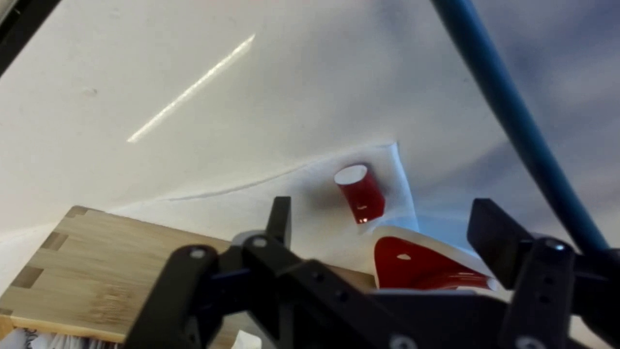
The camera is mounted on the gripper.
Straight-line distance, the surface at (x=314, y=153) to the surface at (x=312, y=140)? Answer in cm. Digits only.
0.7
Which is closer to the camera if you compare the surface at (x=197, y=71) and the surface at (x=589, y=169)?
surface at (x=197, y=71)
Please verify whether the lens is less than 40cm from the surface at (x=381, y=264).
yes
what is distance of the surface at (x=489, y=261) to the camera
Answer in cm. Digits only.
14.1
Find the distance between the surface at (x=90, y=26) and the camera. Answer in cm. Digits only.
13.0
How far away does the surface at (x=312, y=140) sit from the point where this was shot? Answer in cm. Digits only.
16.0
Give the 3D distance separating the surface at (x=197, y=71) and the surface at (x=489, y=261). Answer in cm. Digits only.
13.8
